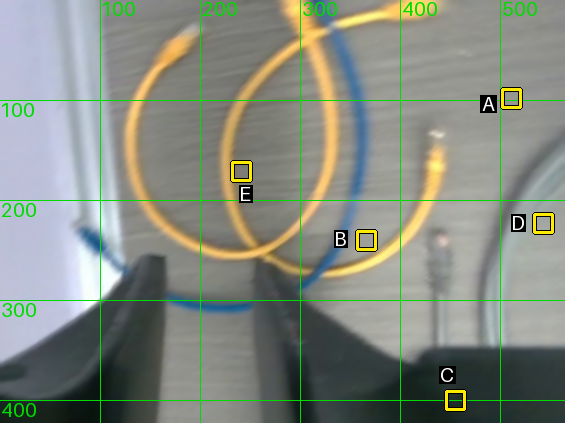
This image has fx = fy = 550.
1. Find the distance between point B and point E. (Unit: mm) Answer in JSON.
{"result_mm": 109}
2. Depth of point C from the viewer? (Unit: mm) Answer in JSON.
{"result_mm": 34}
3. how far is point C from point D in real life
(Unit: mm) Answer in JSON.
{"result_mm": 402}
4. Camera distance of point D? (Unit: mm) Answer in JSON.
{"result_mm": 399}
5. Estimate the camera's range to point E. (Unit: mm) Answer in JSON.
{"result_mm": 429}
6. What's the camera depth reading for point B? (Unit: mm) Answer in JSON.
{"result_mm": 420}
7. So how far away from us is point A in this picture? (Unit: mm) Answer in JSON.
{"result_mm": 393}
